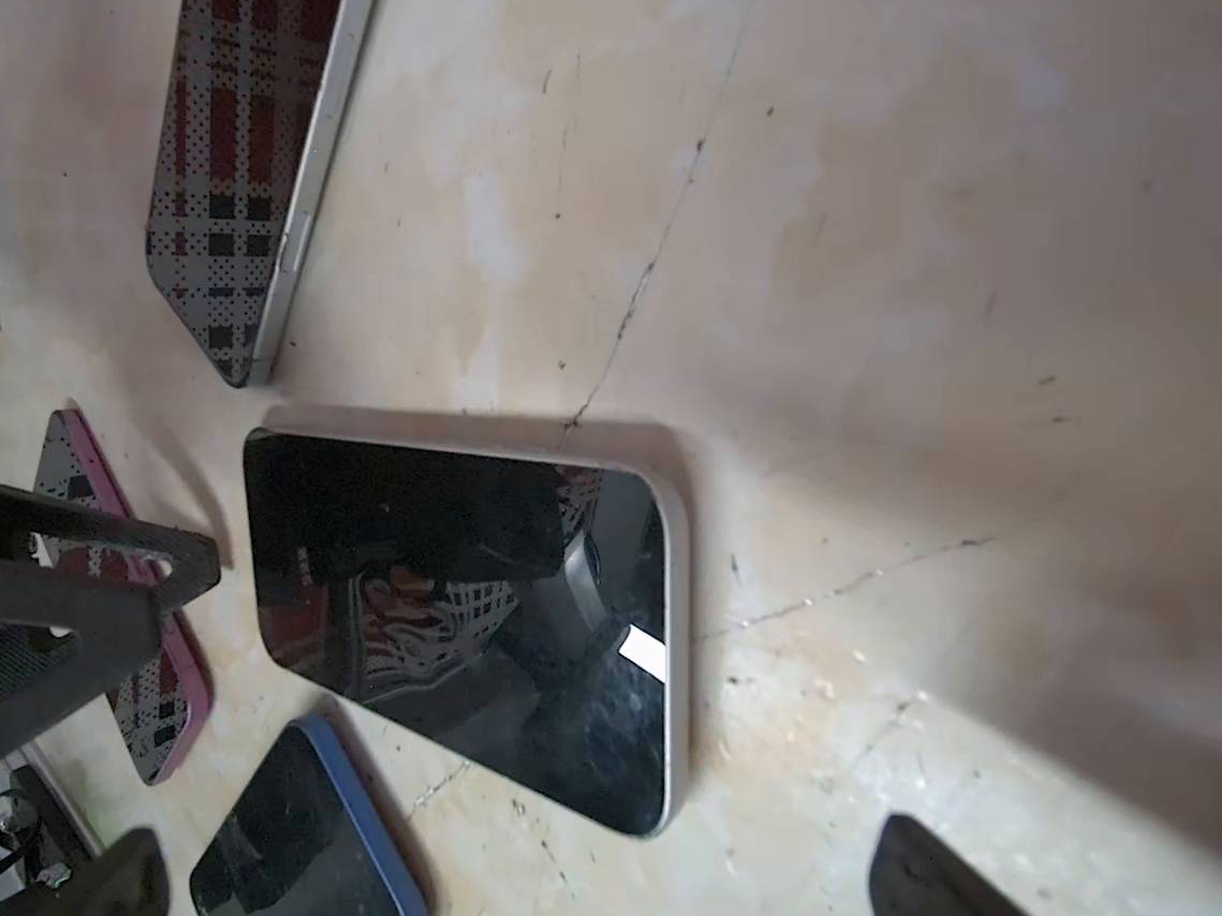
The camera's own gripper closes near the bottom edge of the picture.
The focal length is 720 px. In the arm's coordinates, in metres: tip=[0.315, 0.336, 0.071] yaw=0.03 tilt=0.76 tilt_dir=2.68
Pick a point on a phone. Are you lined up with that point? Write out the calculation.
Phone: pixel (466, 581)
Where the gripper would land if lowered straight down: (687, 715)
Offset right in the image: about -0.053 m
Offset up in the image: about 0.016 m
Image right, in the arm's axes = (cos(yaw), sin(yaw)) = (cos(0.03), sin(0.03)) = (1.000, 0.030)
Image up, in the arm's axes = (-sin(yaw), cos(yaw)) = (-0.030, 1.000)
Move = offset right * image right + offset up * image up = -0.053 * (1.000, 0.030) + 0.016 * (-0.030, 1.000) = (-0.053, 0.014) m
Target = tip + move = (0.315, 0.336) + (-0.053, 0.014) = (0.262, 0.350) m
Distance to move = sqrt((-0.053)^2 + 0.014^2) = 0.055 m
Lined up (within 0.02 m)? 0.055 >= 0.02, so no
